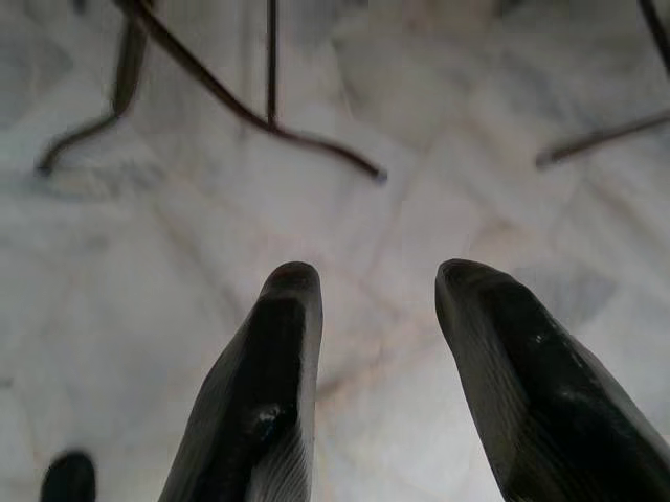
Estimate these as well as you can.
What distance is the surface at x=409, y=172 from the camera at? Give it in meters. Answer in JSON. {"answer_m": 0.817}
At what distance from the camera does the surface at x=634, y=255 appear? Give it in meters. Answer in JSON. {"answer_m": 0.792}
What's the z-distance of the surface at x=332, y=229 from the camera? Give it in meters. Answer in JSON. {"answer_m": 0.779}
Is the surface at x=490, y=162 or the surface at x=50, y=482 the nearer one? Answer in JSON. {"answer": "surface at x=50, y=482"}
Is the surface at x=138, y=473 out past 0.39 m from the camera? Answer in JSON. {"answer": true}
